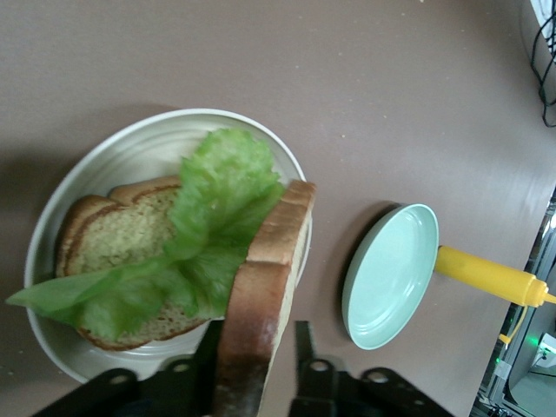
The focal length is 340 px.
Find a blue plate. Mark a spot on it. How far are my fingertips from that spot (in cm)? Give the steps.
Where the fingertips would meet: pixel (259, 339), depth ≈ 16.4 cm
Blue plate: pixel (394, 258), depth ≈ 46.0 cm
Forward = object depth - fingertip depth = 46.0 - 16.4 = 29.6 cm
Right of the fingertips ≈ 16.6 cm
Down from the fingertips ≈ 0.1 cm
Straight-line distance = √(forward² + right² + down²) = √(29.6² + 16.6² + 0.1²) = 33.9 cm
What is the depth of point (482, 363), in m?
1.087
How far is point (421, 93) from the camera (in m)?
0.402
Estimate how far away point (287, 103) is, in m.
0.275
